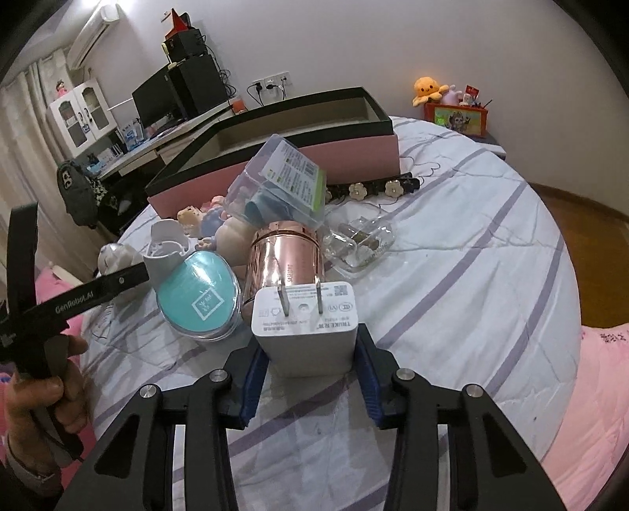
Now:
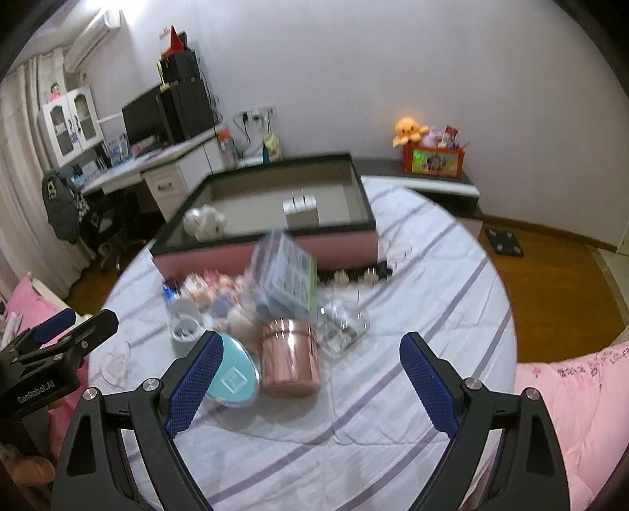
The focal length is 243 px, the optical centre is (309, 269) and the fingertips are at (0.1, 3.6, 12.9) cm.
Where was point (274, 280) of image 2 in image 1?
[266, 172]
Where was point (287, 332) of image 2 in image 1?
[279, 234]
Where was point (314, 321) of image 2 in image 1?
[321, 229]
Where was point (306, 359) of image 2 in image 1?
[301, 266]
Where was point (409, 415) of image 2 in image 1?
[461, 357]
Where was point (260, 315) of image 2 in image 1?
[250, 221]
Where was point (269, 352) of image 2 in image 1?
[254, 263]
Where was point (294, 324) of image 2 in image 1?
[290, 226]
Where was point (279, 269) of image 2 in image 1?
[274, 164]
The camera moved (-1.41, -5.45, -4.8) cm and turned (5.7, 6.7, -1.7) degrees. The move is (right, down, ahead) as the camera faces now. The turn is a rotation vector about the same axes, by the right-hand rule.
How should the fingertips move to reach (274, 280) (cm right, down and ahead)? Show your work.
Match in image 1: (266, 172)
Lens distortion: small
Without the rotation = (266, 172) rotated by (-5.7, -6.7, 1.7) degrees = (241, 195)
Shift in y = 195 - 280 = -85 px
Pixels from centre = 195 - 269 = -74 px
Depth = (focal length * move down - pixels from centre * move ahead) / shift = (243 * (-5.45) - (-74) * (-4.8)) / (-85) = (-1324.35 - 355.2) / (-85) = -1679.55 / (-85) = 19.8 cm
Right of the camera = (x - centre x) * depth / focal length = (274 - 309) * 19.8 / 243 = -2.9 cm
Down from the camera = (y - centre y) * depth / focal length = (280 - 269) * 19.8 / 243 = 0.9 cm
Offset = (right, down, depth) - fingertips = (-2.9, 0.9, 19.8) - (0.1, 3.6, 12.9) = (-3.0, -2.7, 6.9) cm
Between the fingers? no
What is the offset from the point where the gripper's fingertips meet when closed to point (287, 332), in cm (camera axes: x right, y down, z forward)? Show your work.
Match in image 1: (279, 234)
Lens distortion: small
Without the rotation = (279, 234) rotated by (-5.7, -6.7, 1.7) degrees = (251, 257)
Shift in y = 257 - 332 = -75 px
Pixels from centre = 257 - 269 = -12 px
Depth = (focal length * move down - pixels from centre * move ahead) / shift = (243 * (-5.45) - (-12) * (-4.8)) / (-75) = (-1324.35 - 57.6) / (-75) = -1381.95 / (-75) = 18.4 cm
Right of the camera = (x - centre x) * depth / focal length = (287 - 309) * 18.4 / 243 = -1.7 cm
Down from the camera = (y - centre y) * depth / focal length = (332 - 269) * 18.4 / 243 = 4.8 cm
Offset = (right, down, depth) - fingertips = (-1.7, 4.8, 18.4) - (0.1, 3.6, 12.9) = (-1.8, 1.2, 5.5) cm
Between the fingers? no
